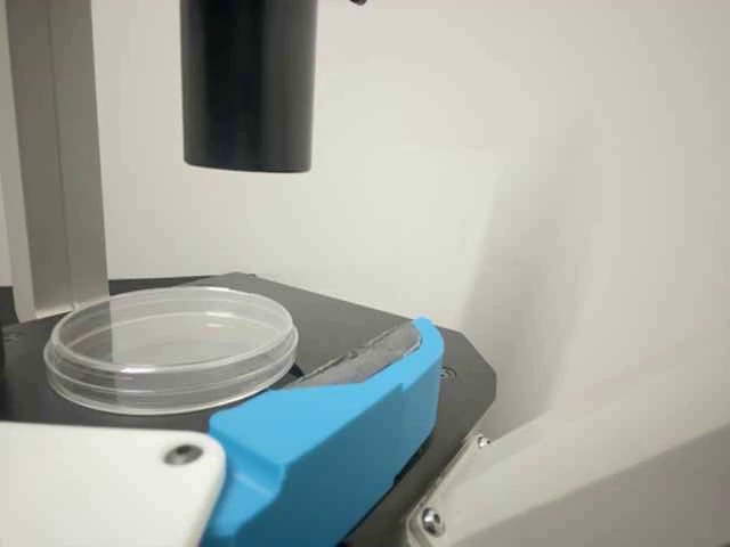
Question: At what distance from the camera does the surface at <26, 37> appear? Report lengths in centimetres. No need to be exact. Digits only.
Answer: 21

